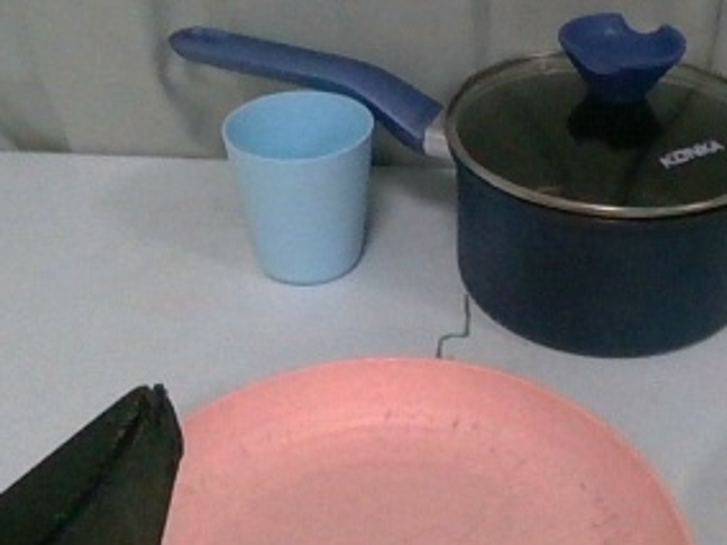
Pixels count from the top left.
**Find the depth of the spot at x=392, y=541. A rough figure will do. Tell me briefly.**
41 centimeters, roughly.

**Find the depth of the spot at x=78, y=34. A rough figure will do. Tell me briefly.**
60 centimeters, roughly.

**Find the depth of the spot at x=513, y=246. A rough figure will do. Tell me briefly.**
48 centimeters, roughly.

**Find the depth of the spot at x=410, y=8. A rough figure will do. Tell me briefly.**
56 centimeters, roughly.

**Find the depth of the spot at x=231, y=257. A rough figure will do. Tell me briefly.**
58 centimeters, roughly.

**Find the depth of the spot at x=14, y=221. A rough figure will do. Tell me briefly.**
62 centimeters, roughly.

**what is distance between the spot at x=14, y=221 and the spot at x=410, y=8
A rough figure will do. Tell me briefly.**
About 26 centimeters apart.

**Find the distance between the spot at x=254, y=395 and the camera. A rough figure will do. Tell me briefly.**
Estimated at 45 centimeters.

